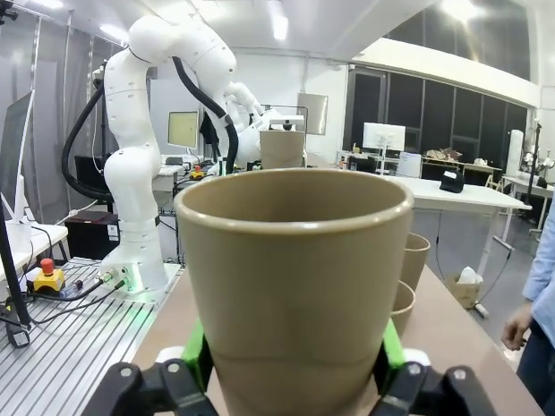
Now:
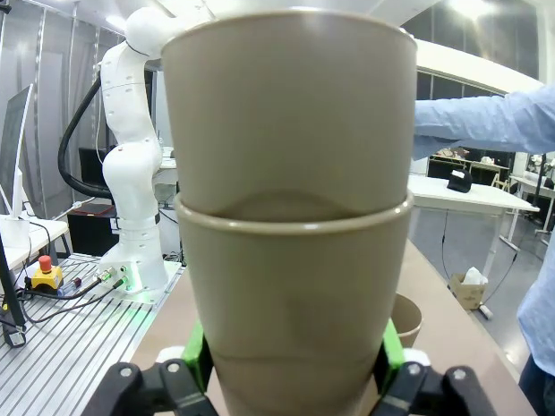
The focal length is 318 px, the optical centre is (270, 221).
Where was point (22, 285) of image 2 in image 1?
[24, 289]
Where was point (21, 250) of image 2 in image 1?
[23, 253]
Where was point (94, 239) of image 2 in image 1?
[91, 245]
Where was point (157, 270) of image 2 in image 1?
[157, 271]
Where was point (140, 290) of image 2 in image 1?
[142, 290]
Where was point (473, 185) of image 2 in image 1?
[465, 186]
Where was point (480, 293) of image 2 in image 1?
[475, 292]
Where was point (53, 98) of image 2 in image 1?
[48, 107]
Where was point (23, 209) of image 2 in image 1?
[24, 214]
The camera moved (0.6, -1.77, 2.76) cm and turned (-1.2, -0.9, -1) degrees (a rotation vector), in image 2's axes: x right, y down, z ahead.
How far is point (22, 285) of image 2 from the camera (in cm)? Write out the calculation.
Same point in image 1: (24, 289)
Lens distortion: too large to triangulate
Depth by eye ~ 74.3 cm
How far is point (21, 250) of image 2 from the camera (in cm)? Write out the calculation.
Same point in image 1: (23, 253)
Lens distortion: too large to triangulate
Depth by eye ~ 74.1 cm
